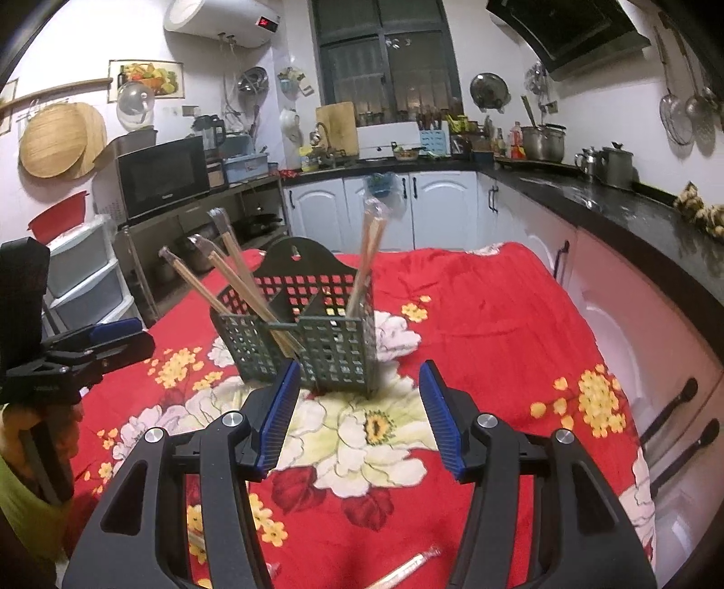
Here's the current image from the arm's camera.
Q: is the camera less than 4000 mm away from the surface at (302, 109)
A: yep
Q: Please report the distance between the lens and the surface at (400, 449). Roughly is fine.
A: ~226 mm
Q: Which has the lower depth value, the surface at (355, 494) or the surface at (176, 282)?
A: the surface at (355, 494)
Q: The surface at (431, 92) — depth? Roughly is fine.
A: ~1710 mm
